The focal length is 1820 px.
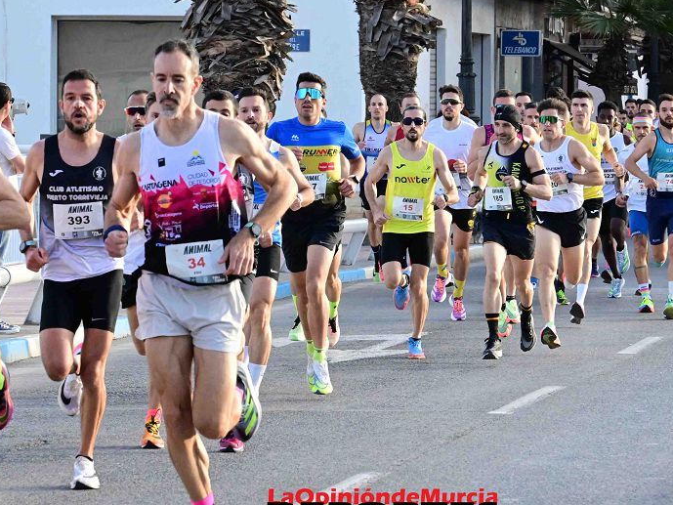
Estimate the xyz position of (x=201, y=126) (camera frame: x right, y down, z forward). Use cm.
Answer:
(-51, -48, 686)

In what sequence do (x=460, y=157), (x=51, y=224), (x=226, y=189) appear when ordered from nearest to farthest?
(x=226, y=189), (x=51, y=224), (x=460, y=157)

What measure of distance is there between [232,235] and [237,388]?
0.61 m

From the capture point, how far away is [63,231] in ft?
28.0

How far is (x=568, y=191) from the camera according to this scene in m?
14.8

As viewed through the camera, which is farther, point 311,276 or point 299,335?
point 299,335

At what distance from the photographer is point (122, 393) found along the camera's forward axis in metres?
11.7

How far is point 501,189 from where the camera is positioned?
530 inches

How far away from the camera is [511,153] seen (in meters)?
13.5

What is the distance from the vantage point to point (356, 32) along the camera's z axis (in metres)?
33.3

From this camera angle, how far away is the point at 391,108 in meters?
25.9

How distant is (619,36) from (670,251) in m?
23.2

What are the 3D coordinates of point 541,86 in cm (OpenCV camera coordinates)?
(521, -422, 4605)

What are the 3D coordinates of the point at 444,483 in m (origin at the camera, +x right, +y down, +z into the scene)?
(0.49, 1.05, 8.24)

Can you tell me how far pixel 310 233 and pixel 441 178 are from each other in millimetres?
2143

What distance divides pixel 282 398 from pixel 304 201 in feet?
6.35

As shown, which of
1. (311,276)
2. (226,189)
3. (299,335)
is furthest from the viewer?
(299,335)

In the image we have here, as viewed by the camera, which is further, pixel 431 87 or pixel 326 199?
pixel 431 87

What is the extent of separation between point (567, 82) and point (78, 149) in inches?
1607

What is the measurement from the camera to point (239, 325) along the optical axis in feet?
22.7

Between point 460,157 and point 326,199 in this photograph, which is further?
point 460,157

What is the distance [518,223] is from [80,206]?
5622mm

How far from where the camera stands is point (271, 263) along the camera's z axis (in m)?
10.7
